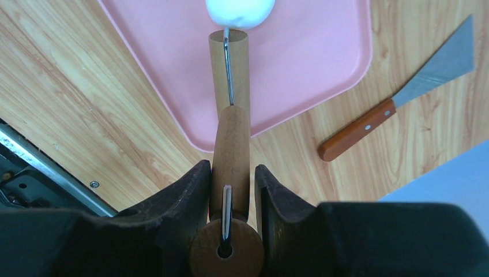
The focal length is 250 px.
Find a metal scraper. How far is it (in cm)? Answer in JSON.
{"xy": [398, 98], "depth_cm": 32.2}
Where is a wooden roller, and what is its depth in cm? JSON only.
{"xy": [229, 57], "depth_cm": 16.9}
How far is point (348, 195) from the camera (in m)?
0.403
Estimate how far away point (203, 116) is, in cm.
26.3
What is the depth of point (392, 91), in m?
0.319
